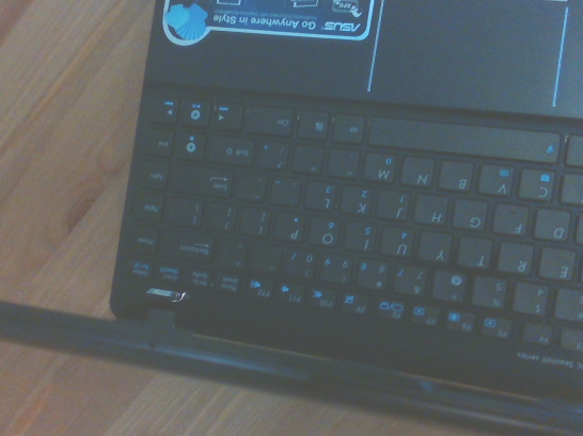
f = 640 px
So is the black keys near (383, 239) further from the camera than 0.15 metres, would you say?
yes
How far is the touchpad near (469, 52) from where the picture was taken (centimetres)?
Its depth is about 32.6 centimetres.
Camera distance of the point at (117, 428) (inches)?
Close to 14.6 inches.
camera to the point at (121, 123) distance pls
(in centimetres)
Somewhere near 37.0 centimetres.
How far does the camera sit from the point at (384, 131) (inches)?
Somewhere near 13.0 inches.
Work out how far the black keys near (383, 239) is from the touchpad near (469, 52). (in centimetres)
10.2 centimetres
